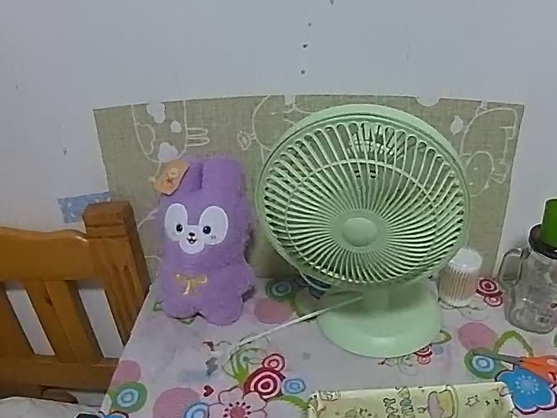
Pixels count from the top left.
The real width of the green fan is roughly 21.5 centimetres.
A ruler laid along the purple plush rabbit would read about 22.0 centimetres.
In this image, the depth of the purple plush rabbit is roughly 64.5 centimetres.
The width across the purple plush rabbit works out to 11.5 centimetres.
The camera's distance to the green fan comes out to 44.6 centimetres.
